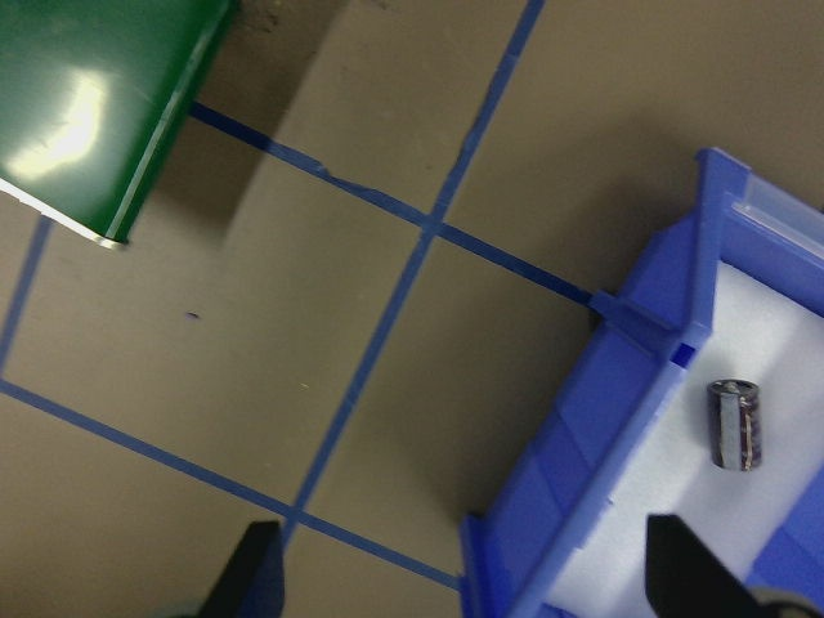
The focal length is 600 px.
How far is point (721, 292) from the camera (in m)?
0.40
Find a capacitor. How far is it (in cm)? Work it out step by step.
Position in the image: (734, 398)
Edges: (732, 378), (737, 468)
Size in the image = √((737 - 732)² + (468 - 378)²) = 90 px
Real size ≈ 6.3 cm
Distance from the camera = focal length × real size / size in the image = 600 × 6.3 / 90 = 42.0 cm
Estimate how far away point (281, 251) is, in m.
0.41
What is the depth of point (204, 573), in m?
0.46
